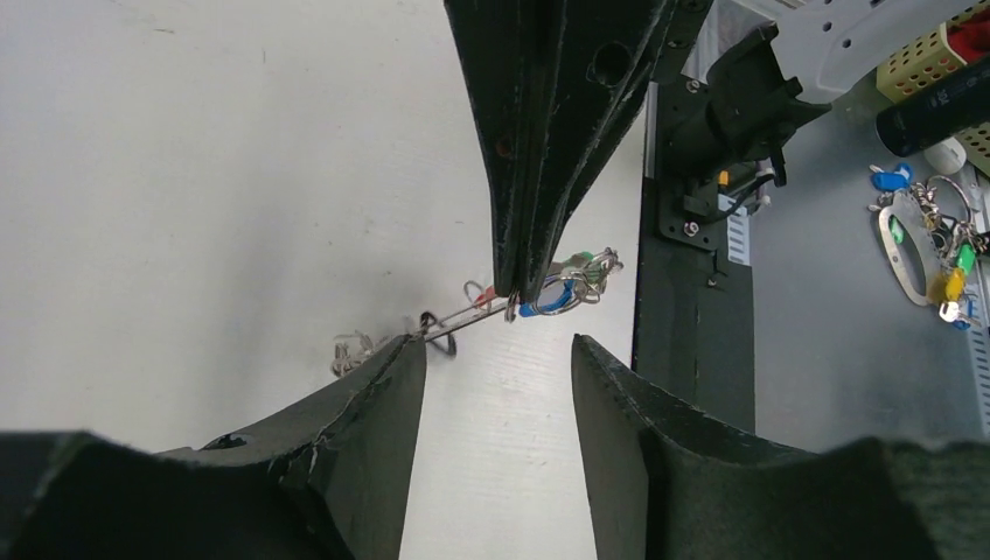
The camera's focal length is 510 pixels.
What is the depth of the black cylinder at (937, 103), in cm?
59.7
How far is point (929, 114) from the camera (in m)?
0.590
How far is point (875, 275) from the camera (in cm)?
56.9
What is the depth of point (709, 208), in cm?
49.5
